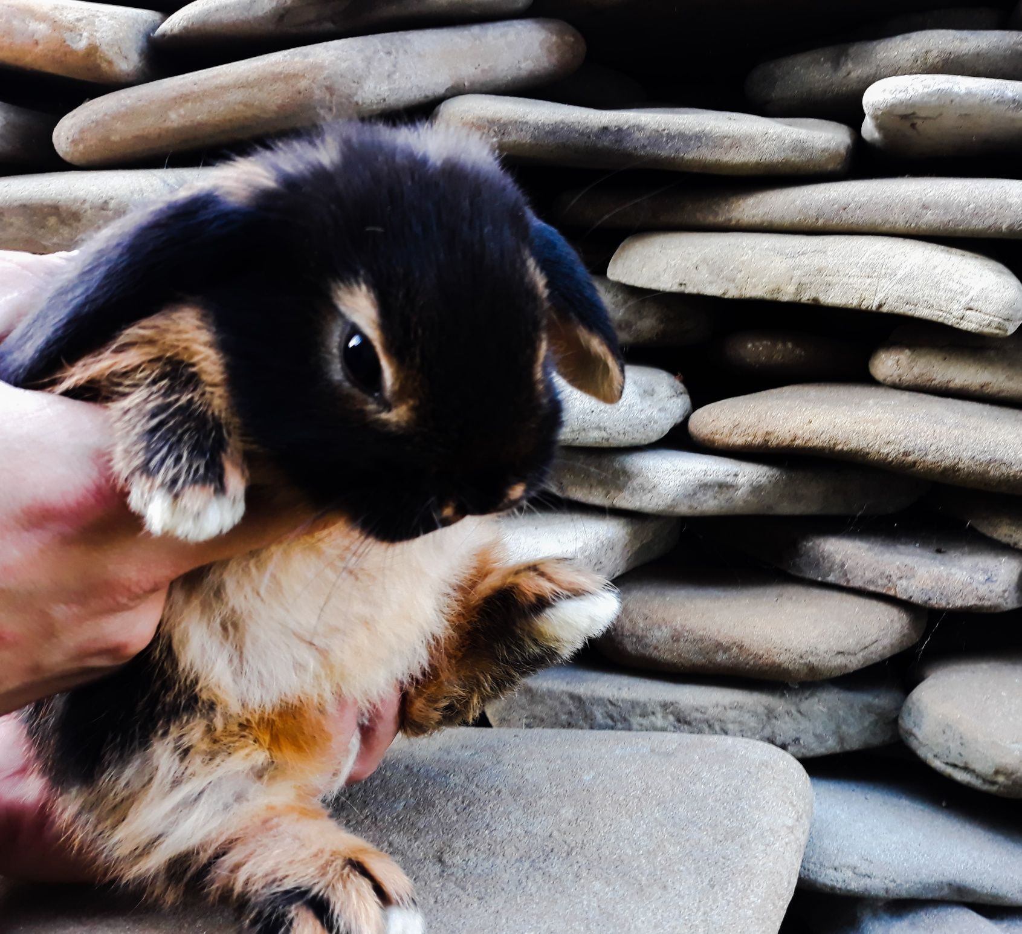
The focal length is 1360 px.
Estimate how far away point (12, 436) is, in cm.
34.4
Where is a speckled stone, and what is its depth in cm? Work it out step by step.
Position in the image: (315, 89)
Edges: (53, 138), (581, 36)
Size in the image = sqrt((581 - 53)^2 + (138 - 36)^2) = 538 px
True size ≈ 22.0 cm
Depth = focal length * true size / size in the image = 1360 * 22.0 / 538 = 55.6 cm
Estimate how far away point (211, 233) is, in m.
0.331
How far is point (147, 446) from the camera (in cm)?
32.4
